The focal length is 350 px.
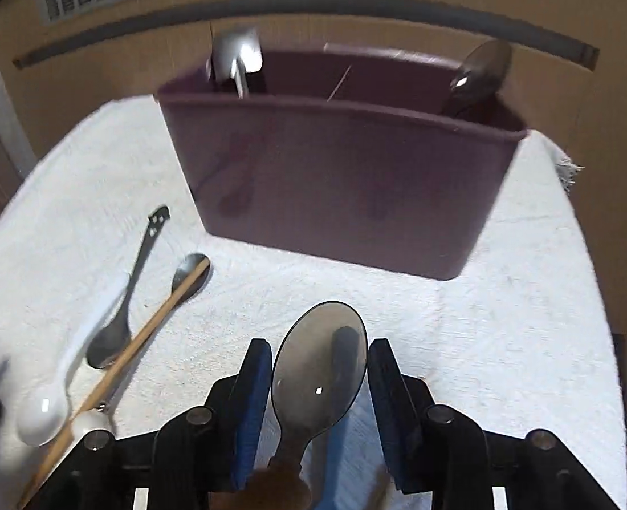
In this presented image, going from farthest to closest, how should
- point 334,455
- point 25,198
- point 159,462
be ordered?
point 25,198
point 334,455
point 159,462

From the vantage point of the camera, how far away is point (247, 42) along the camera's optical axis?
0.191 m

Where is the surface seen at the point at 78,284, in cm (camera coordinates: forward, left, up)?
(21.0, 16.8, -2.1)

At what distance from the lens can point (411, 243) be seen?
18.6 cm

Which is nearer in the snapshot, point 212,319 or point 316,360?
point 316,360

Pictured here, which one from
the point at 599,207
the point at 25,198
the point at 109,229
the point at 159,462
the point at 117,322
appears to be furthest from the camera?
the point at 599,207

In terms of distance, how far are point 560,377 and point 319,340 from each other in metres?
0.148

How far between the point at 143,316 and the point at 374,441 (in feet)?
0.486

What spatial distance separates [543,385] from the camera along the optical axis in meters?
0.154

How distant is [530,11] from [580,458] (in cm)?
37.7

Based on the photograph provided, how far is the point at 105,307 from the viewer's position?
0.649ft

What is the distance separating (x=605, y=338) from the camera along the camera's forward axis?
0.544 feet

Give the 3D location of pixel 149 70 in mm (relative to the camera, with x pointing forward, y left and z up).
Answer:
(389, 222, 249)

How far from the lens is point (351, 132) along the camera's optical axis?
0.470ft

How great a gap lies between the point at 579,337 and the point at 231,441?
20.9 cm

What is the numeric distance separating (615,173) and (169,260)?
1.697 feet

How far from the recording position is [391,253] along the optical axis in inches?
7.76

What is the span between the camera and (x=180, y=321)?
192 millimetres

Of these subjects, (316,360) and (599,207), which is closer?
(316,360)

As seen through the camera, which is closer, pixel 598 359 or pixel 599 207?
pixel 598 359

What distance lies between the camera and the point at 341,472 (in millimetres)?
137

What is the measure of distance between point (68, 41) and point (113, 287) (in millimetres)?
447

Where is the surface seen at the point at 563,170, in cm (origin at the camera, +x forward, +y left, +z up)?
(34.3, -30.7, 10.5)
